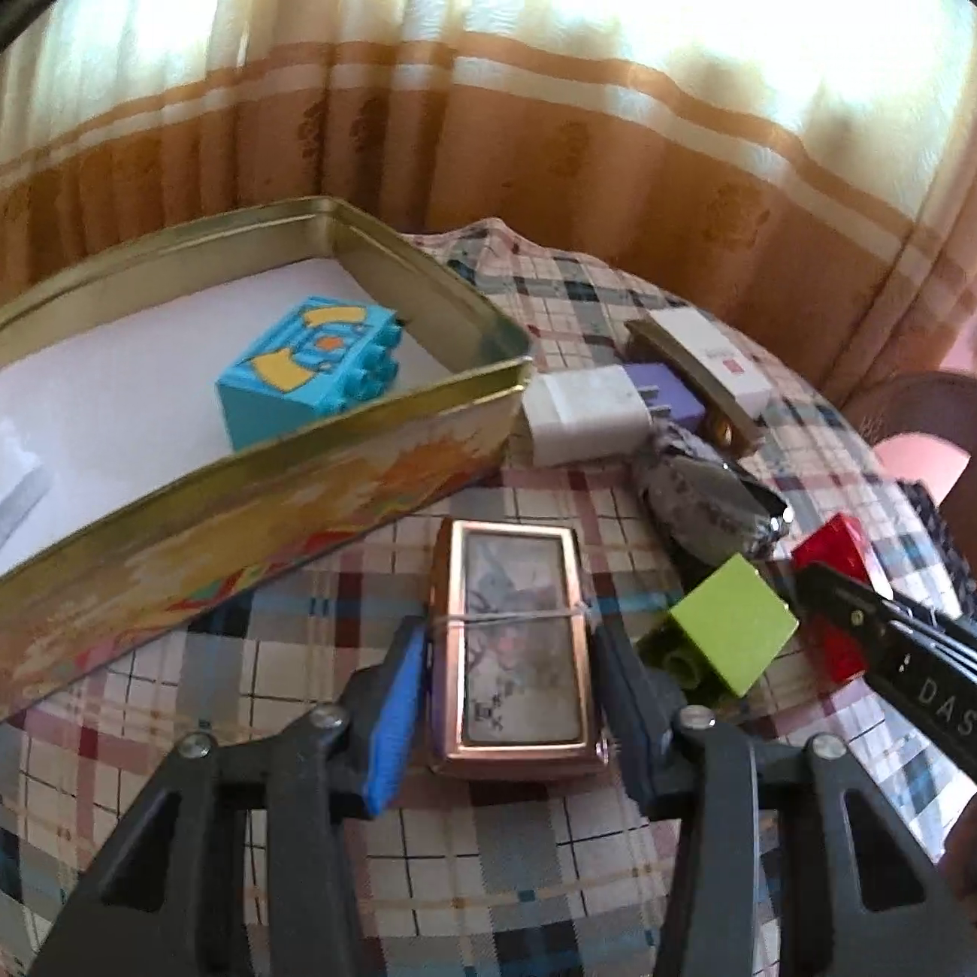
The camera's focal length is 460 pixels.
the green block at (735, 618) distance from the teal toy brick at (326, 361) = 14.4 cm.
the gold tin at (514, 710) camera range = 9.7 cm.
the gold tin at (514, 710) width, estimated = 3.8 cm.
